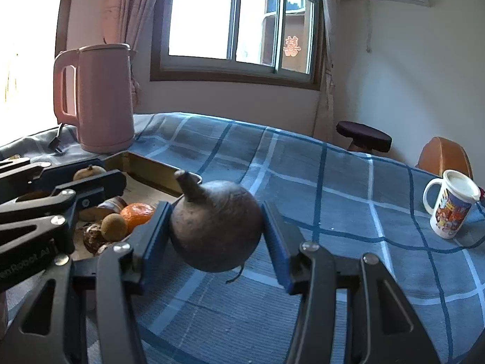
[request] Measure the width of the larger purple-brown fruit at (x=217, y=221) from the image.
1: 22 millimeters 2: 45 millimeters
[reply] 2: 45 millimeters
